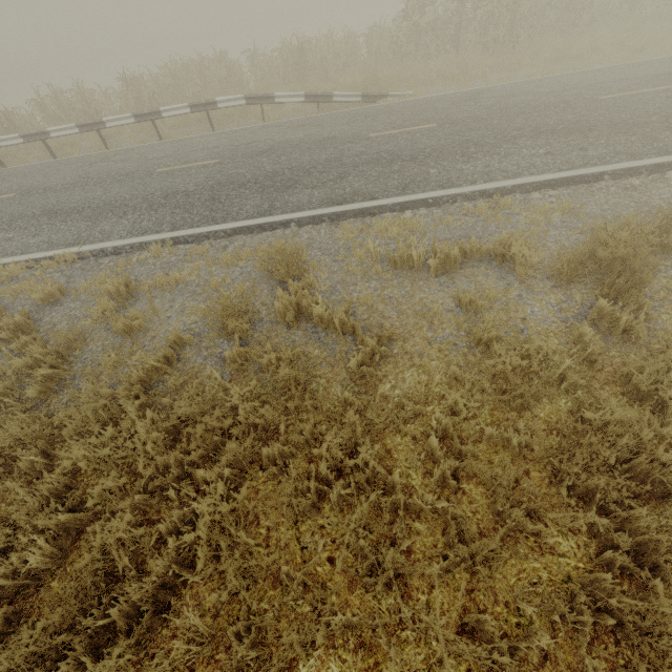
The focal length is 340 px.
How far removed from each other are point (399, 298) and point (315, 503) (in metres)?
2.84

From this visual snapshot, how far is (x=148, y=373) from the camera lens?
4207 millimetres

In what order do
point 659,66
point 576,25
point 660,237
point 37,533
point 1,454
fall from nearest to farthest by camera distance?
point 37,533
point 1,454
point 660,237
point 659,66
point 576,25

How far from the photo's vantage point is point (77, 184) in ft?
30.4

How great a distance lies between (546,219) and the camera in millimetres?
5480

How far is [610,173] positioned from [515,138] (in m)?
2.25

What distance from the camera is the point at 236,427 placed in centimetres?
355

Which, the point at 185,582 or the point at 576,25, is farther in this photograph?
the point at 576,25

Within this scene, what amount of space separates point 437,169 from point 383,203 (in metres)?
1.62

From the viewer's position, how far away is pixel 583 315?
13.5 ft

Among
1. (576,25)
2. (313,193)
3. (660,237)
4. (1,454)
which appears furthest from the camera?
(576,25)

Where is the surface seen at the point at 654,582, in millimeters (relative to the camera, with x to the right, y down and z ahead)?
(1951, 1507, 2057)

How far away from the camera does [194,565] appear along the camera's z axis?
294 cm

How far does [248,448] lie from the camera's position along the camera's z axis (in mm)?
3340

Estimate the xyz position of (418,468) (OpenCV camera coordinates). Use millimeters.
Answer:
(790, 1272, 3219)

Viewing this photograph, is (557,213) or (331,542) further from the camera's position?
(557,213)

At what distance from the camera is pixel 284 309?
178 inches

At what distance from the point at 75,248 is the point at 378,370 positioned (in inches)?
267

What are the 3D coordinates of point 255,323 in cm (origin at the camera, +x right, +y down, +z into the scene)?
(-113, -17, 474)

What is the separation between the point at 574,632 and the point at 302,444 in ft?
8.10

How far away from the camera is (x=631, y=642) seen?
2.13m

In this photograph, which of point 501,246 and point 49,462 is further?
point 501,246
